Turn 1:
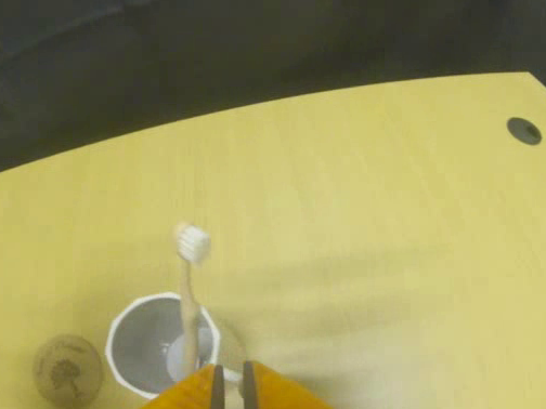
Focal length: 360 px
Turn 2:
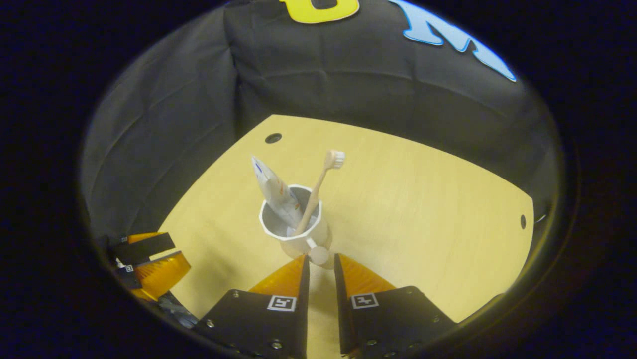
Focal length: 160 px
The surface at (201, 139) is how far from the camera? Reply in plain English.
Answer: About 69.3 centimeters from the camera.
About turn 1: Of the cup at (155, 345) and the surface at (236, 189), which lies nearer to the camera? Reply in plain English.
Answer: Going with the cup at (155, 345).
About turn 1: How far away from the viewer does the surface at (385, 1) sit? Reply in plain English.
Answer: 40.9 centimeters or so.
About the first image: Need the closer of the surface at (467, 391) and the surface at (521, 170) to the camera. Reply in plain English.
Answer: The surface at (467, 391) is nearer.
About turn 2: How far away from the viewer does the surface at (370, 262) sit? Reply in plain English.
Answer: It's about 21.1 centimeters away.
